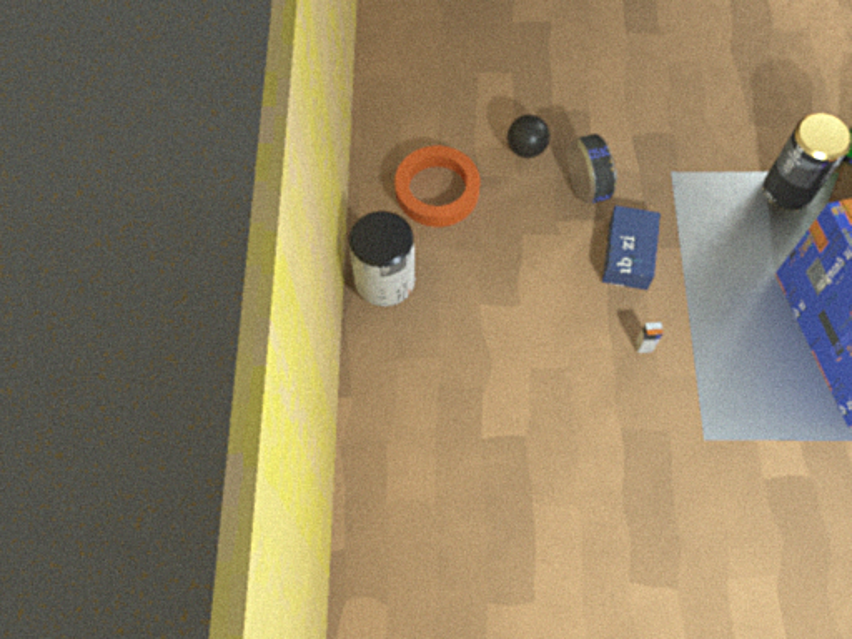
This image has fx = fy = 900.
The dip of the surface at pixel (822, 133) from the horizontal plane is 0°.
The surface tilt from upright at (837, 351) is 0°.
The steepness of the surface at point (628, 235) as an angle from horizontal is 0°.
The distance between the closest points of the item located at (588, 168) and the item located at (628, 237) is 13 millimetres.
